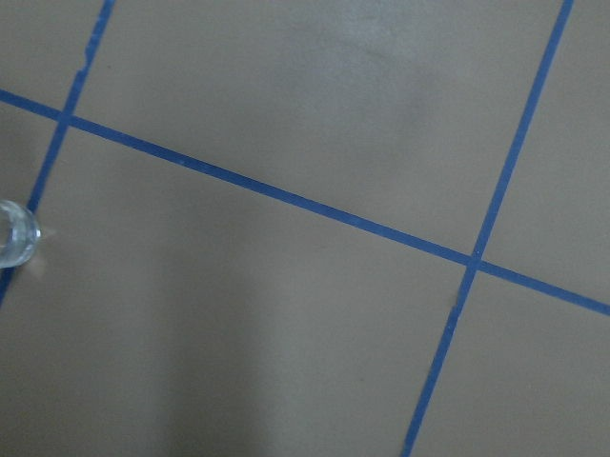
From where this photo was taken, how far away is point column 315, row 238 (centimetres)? 41.1
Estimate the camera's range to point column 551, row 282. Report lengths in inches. 16.6
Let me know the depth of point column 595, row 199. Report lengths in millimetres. 422
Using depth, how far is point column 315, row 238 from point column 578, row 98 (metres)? 0.284
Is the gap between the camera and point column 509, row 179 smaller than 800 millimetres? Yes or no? Yes.
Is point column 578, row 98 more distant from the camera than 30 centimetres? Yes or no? Yes.
